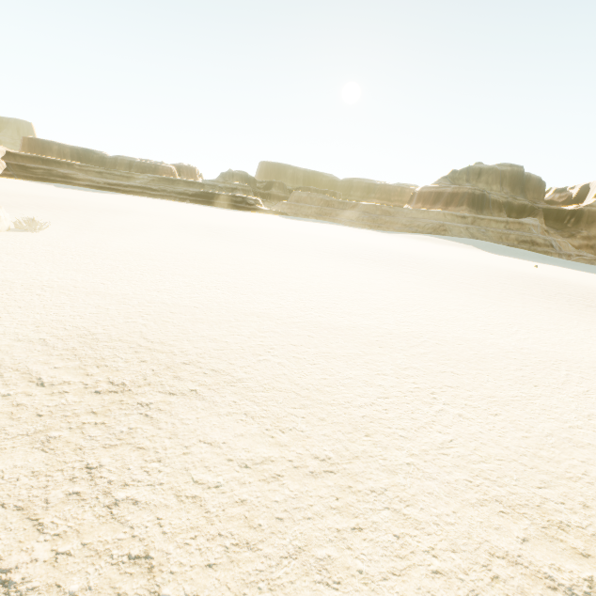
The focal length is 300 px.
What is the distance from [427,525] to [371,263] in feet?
70.3

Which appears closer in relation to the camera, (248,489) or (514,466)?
(248,489)

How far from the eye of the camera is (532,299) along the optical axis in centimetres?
1836

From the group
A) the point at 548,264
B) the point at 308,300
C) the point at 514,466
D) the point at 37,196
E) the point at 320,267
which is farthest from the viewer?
the point at 548,264

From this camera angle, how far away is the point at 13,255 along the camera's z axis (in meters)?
12.1

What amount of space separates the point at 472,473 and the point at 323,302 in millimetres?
7872

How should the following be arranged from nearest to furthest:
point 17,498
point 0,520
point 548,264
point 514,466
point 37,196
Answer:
point 0,520 → point 17,498 → point 514,466 → point 37,196 → point 548,264

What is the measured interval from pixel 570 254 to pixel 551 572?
9906 centimetres

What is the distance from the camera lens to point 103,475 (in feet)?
11.7

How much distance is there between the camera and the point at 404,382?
6625 mm

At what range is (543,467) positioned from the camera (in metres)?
4.67

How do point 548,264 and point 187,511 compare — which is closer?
point 187,511

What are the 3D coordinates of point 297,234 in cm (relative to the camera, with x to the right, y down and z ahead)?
(-7, -871, 4138)

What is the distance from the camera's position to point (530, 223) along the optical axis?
258 ft

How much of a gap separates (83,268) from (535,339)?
17.1 meters

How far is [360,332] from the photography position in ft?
30.0

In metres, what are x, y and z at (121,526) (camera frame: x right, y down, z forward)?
(-1.79, 2.32, 3.05)

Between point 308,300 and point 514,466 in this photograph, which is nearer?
point 514,466

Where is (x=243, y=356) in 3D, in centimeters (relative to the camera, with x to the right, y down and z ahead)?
(-121, 132, 674)

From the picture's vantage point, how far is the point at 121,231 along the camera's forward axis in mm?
22093

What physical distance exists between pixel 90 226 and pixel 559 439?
2785 cm

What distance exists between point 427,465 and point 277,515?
2340mm

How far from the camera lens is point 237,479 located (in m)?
3.74
